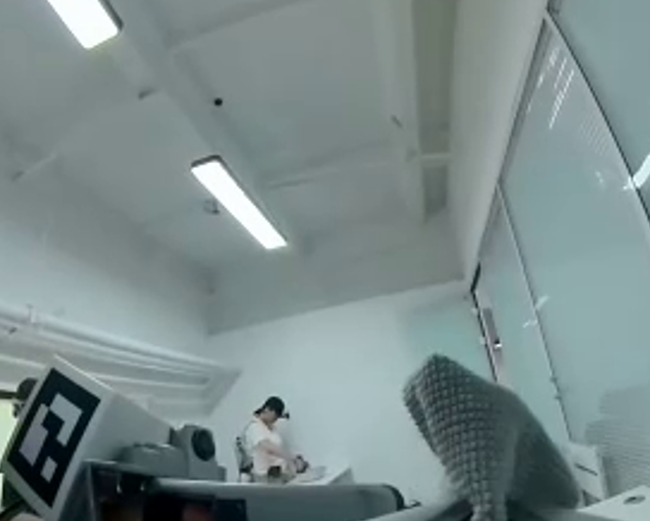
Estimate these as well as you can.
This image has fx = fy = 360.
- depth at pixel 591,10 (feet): 2.5
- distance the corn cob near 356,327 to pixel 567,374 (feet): Can't see any corn cob.
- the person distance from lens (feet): 11.3
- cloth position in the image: 483,488
